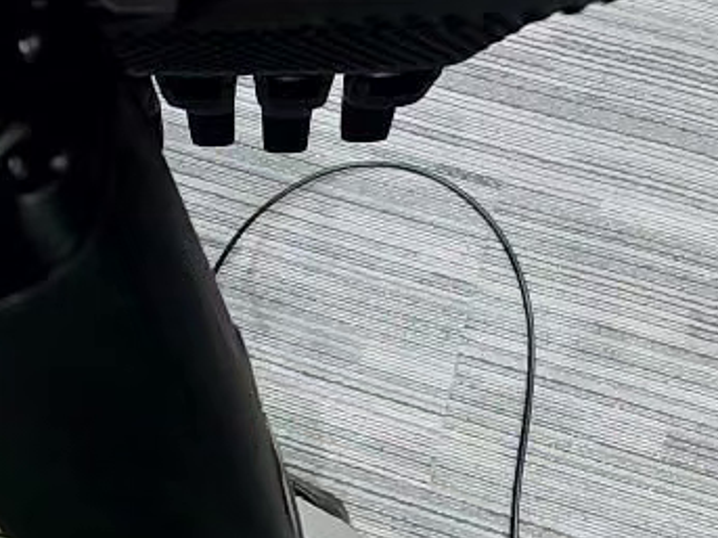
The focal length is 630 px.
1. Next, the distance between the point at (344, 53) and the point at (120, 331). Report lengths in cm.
4 cm
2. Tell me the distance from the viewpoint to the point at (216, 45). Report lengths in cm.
6 cm
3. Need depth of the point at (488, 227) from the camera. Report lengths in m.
0.68 m
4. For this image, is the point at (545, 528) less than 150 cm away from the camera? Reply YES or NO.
YES
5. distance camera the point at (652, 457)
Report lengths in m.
0.66 m
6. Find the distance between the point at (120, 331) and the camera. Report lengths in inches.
2 in
